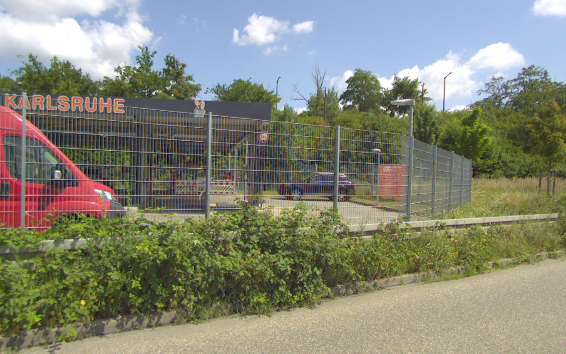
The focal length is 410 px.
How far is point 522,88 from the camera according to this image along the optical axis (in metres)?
62.4

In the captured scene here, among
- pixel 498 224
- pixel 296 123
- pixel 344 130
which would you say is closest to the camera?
pixel 498 224

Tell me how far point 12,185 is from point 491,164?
126 ft

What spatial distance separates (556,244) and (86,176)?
1043 cm

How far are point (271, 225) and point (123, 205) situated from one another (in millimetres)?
2017

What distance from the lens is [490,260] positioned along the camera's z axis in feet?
26.9

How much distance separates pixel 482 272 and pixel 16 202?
7.35 m

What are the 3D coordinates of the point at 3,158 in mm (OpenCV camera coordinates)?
(-3432, -216, 4739)

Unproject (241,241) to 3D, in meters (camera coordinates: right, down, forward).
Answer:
(-0.55, 0.81, 5.32)

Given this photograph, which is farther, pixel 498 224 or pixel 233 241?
pixel 498 224

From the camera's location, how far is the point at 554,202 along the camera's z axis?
35.3ft

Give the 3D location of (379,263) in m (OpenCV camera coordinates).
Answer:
(1.44, 1.25, 6.33)

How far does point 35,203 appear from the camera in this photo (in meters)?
5.94

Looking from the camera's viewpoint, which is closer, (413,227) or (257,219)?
(257,219)

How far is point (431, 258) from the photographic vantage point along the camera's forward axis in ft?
23.3

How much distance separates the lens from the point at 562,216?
10886 mm

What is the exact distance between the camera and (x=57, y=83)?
133 ft

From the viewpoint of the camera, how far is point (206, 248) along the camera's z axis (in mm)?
4909

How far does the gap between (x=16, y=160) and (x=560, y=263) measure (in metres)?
9.53

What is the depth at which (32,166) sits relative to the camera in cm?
582

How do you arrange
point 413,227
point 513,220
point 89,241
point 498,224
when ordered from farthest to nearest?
point 513,220 → point 498,224 → point 413,227 → point 89,241

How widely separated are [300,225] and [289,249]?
0.68 m

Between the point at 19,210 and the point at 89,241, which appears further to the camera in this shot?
the point at 19,210
